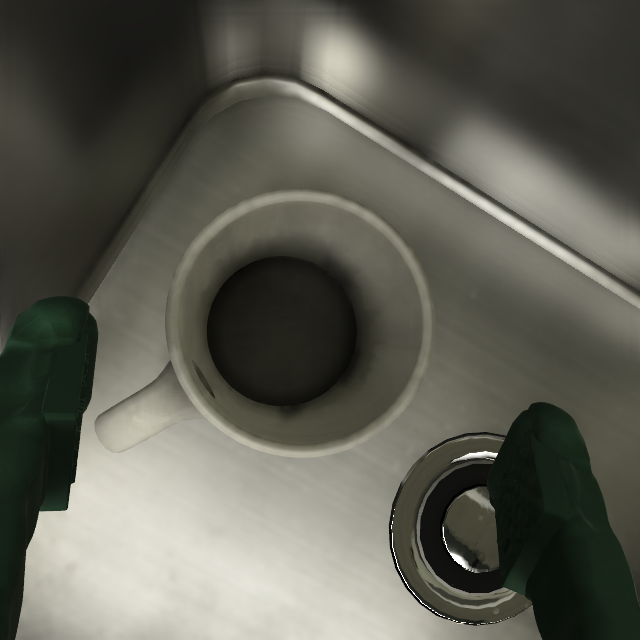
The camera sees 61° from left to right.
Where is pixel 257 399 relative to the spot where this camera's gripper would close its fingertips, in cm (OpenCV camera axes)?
(-2.5, 1.6, 10.8)

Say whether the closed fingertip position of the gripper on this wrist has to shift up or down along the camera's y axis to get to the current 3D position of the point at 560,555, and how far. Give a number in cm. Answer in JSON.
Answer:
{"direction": "down", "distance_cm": 2.3}

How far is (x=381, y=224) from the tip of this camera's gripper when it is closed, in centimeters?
6.0

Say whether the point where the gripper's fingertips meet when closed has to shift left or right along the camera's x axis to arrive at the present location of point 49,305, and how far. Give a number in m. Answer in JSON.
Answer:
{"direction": "left", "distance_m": 0.053}

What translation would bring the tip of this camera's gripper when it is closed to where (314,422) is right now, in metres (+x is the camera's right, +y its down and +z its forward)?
(0.001, 0.016, 0.058)

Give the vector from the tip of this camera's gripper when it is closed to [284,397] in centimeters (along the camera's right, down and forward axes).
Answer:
(-1.3, 1.5, 10.9)

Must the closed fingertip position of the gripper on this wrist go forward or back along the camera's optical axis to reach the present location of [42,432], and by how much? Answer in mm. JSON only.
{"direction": "back", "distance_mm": 47}

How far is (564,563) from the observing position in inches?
3.75

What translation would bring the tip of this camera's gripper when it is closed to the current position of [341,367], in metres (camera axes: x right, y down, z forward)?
(0.013, 0.002, 0.114)

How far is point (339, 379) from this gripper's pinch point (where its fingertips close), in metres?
0.113

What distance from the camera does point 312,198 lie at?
0.160 metres

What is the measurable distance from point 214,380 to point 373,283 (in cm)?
7.0

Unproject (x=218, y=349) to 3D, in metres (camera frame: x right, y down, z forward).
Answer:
(-0.045, 0.013, 0.241)

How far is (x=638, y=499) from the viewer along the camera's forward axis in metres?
0.273

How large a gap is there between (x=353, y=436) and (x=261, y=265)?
11.2 centimetres

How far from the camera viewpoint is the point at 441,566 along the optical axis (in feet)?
0.842

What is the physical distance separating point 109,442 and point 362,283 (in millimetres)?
110

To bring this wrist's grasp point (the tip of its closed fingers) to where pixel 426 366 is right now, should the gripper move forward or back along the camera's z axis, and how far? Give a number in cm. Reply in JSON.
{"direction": "forward", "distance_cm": 2.8}

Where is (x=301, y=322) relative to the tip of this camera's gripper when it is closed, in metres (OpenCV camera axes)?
(-0.005, -0.019, 0.112)

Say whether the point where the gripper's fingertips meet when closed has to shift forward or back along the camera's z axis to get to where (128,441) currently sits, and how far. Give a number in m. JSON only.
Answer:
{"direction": "forward", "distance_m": 0.029}
